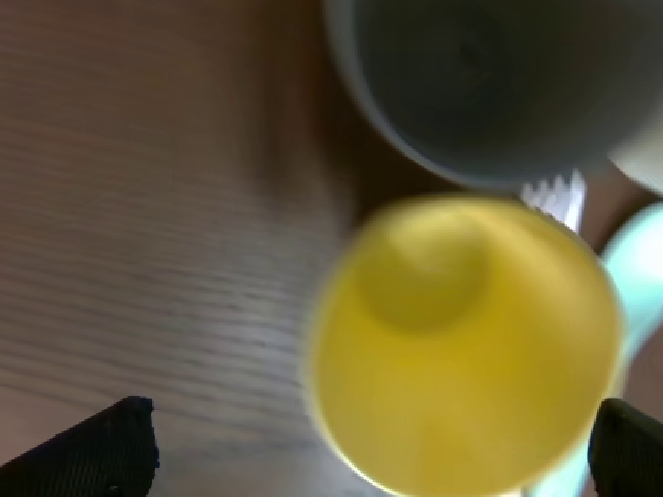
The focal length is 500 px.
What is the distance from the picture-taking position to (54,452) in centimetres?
7.4

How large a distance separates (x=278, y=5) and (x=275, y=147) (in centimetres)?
4.9

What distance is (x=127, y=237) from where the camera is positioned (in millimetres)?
194

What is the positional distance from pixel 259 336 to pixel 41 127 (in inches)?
4.38

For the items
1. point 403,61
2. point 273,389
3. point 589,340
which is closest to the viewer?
point 589,340

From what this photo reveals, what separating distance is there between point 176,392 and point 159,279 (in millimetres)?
49

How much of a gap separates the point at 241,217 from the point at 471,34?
108 millimetres

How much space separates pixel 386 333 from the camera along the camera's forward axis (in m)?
0.19

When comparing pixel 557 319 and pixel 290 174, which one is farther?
pixel 290 174

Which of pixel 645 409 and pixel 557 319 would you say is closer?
pixel 557 319

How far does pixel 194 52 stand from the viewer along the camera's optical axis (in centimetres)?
17.9

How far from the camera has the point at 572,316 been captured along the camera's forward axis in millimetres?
133

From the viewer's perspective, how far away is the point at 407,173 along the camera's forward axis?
7.36 inches

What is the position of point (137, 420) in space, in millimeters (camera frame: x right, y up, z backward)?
(-36, -32, -93)

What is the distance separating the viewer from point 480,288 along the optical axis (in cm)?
18.9

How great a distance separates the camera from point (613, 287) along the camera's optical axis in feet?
0.36

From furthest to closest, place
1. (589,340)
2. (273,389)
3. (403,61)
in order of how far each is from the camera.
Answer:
(273,389)
(403,61)
(589,340)

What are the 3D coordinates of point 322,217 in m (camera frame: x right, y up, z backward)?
(-0.003, 0.012, -0.191)

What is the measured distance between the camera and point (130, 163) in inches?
7.41

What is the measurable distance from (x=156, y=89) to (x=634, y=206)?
18.8cm

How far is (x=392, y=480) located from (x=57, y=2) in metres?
0.19

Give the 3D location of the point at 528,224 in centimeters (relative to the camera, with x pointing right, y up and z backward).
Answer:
(4.9, 0.6, -12.1)

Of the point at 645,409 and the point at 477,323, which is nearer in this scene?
the point at 477,323
